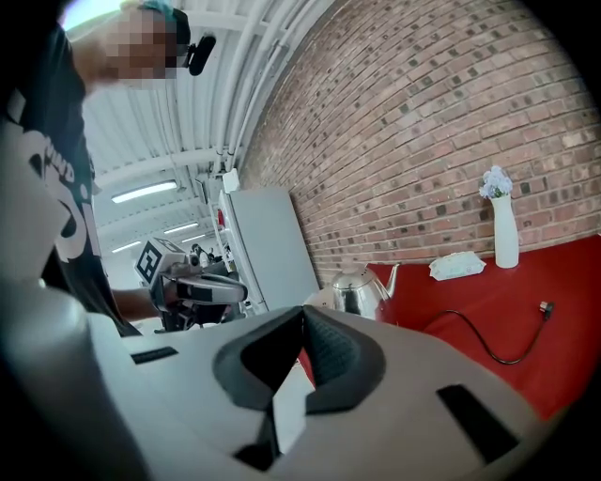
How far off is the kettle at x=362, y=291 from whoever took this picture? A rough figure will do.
27 centimeters.

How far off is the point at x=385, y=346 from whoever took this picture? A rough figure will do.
5 centimeters.

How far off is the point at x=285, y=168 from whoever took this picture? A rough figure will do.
126 centimeters.

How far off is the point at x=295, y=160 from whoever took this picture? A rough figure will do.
111 centimeters.

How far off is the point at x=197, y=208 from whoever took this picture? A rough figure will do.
389 centimeters.

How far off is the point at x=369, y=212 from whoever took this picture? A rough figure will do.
74 centimeters.

